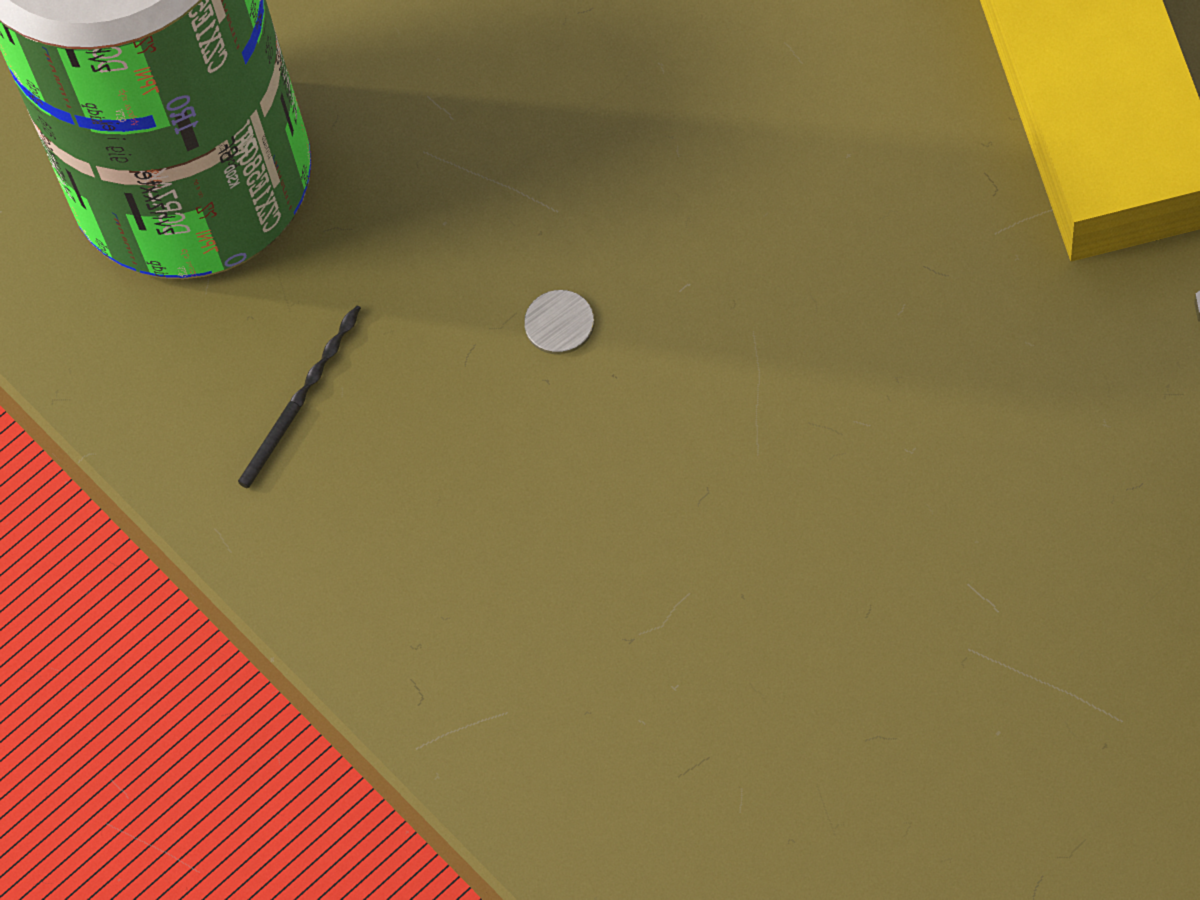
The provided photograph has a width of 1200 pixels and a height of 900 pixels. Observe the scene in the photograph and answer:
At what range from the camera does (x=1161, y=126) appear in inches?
34.77

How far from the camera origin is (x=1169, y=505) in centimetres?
86.0

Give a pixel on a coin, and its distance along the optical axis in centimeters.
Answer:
(559, 322), 89.4 centimeters

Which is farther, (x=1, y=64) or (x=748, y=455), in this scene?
(x=1, y=64)

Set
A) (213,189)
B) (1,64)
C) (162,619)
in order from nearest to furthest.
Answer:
(213,189) < (1,64) < (162,619)

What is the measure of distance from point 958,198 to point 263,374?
188 millimetres

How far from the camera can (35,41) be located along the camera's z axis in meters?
0.808

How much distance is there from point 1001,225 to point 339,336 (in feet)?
0.577

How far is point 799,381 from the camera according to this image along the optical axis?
0.883 metres

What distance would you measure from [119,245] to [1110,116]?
10.24 inches

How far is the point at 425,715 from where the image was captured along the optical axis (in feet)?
2.793

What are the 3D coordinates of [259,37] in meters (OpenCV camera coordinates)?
(-0.084, -0.102, 0.848)

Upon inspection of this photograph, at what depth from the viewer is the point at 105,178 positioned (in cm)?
86.2

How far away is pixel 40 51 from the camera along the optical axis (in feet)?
2.662

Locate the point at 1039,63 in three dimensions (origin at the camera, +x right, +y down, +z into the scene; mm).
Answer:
(115, -101, 894)

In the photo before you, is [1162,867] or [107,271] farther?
[107,271]

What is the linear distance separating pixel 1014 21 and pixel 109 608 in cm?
108.5

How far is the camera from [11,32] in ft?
2.661
